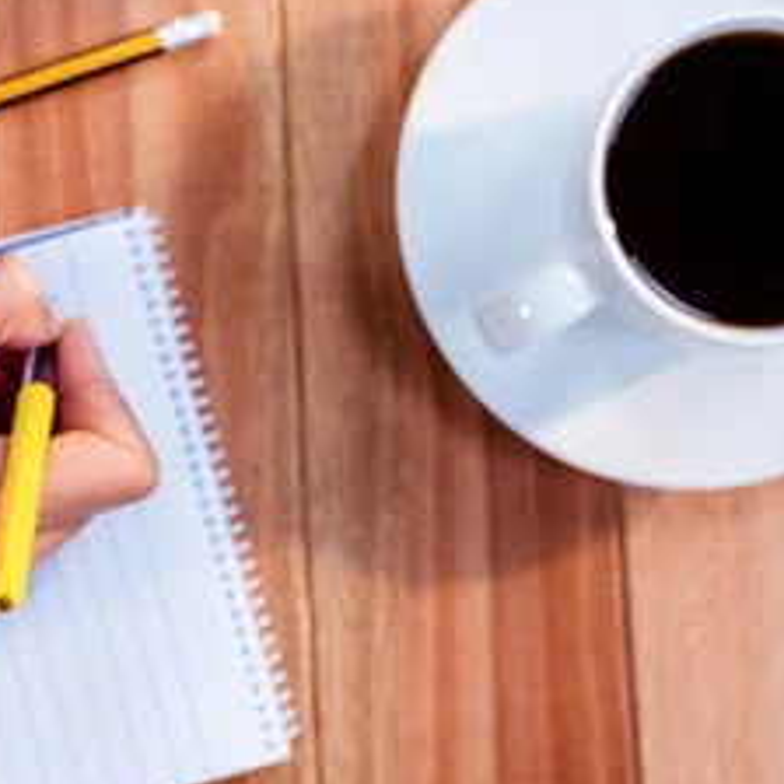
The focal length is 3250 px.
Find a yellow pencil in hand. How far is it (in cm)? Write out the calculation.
Location: (22, 484)
Edges: (5, 610), (43, 351)
Span in the image = √((43 - 5)² + (610 - 351)²) = 262 px
True span ≈ 6.4 cm
Depth = focal length × true span / span in the image = 3250 × 6.4 / 262 = 79.4 cm
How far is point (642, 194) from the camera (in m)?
0.833
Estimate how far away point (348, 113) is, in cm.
90.7
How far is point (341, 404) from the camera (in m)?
0.896
